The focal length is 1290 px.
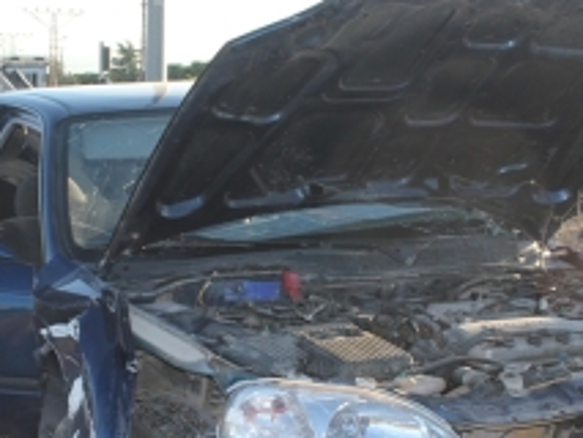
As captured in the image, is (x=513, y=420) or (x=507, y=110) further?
(x=507, y=110)

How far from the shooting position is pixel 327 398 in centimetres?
336

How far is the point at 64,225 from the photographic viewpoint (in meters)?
4.34

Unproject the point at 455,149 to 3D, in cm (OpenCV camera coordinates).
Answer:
(60, -26, 476)

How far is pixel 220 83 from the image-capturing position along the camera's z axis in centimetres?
386

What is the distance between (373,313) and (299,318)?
0.27 m

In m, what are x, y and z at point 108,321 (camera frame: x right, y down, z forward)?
(-0.51, 0.28, 3.53)

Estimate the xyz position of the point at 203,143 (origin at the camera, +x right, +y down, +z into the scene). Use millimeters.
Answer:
(-275, -235, 4043)

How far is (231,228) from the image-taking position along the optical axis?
454 centimetres

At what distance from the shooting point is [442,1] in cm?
392

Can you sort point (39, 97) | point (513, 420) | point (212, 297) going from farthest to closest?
1. point (39, 97)
2. point (212, 297)
3. point (513, 420)

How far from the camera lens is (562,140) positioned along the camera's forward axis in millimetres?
4895

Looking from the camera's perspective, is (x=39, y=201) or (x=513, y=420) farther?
(x=39, y=201)

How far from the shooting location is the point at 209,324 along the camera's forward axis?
3.90 metres

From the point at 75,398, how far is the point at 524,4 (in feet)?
6.09

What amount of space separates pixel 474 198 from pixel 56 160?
161cm

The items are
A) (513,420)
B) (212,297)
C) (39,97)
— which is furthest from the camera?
(39,97)

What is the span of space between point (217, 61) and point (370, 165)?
101cm

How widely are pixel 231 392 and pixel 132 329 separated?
467 millimetres

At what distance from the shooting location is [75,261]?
4139mm

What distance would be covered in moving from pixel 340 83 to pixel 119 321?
1.14 meters

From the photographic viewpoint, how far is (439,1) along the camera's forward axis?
3911 millimetres
